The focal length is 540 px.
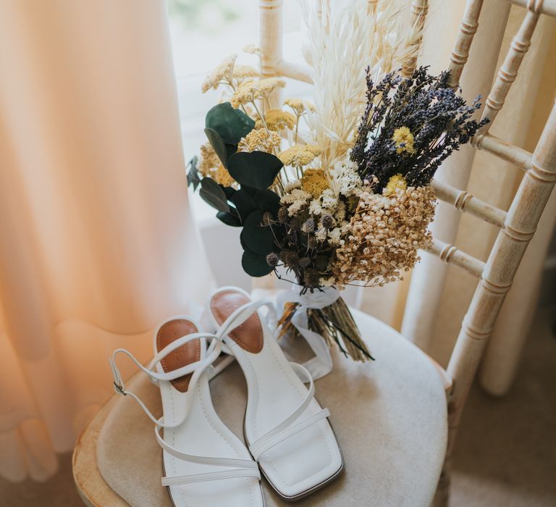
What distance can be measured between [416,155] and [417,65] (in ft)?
0.86

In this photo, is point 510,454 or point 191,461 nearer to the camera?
point 191,461

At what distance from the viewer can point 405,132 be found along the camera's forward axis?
2.00 feet

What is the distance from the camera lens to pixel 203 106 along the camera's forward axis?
3.60 feet

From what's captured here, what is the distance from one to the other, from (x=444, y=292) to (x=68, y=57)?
34.0 inches

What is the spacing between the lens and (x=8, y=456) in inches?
41.0

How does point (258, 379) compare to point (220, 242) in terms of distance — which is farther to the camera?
point (220, 242)

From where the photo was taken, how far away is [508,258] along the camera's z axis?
2.38 ft

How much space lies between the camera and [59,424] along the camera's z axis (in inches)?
41.1

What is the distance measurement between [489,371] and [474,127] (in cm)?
89

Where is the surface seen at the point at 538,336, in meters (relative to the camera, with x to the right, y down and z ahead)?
(0.75, 0.24, 1.55)

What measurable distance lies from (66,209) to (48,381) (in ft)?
1.10

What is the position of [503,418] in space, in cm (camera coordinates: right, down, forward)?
(56, 41, 136)

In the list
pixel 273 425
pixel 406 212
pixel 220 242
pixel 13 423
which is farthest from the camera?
pixel 220 242

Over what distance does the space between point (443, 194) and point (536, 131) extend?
0.35m

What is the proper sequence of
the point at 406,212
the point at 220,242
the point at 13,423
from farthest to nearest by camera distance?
1. the point at 220,242
2. the point at 13,423
3. the point at 406,212

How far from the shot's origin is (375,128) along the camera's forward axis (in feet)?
2.14

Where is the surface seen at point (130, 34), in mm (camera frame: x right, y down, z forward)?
(-191, -284, 702)

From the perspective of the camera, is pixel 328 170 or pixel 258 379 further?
pixel 258 379

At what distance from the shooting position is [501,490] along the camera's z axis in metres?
1.21

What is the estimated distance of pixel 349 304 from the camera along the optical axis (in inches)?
50.8

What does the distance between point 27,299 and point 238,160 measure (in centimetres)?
44

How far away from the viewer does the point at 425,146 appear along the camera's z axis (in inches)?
25.1
